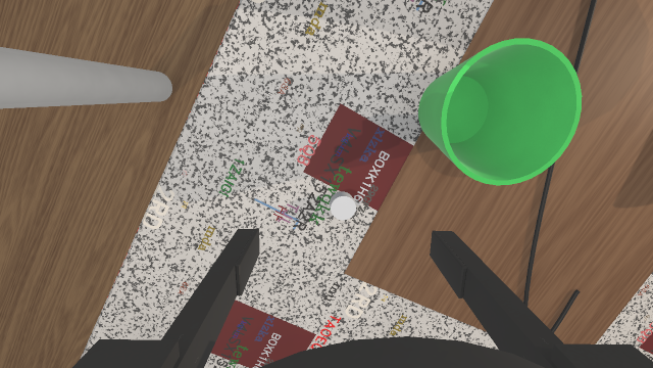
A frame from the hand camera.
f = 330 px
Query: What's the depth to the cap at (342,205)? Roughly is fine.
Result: 259 mm.
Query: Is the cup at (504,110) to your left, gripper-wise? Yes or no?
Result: No.
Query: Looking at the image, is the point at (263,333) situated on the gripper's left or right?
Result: Left.
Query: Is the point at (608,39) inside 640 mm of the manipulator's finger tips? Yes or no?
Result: Yes.
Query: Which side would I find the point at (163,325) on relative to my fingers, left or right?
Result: Left.
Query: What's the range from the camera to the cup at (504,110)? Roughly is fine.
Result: 237 mm.
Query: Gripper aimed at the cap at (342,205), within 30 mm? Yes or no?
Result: Yes.
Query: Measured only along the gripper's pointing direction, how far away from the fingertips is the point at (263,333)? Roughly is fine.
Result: 117 mm.
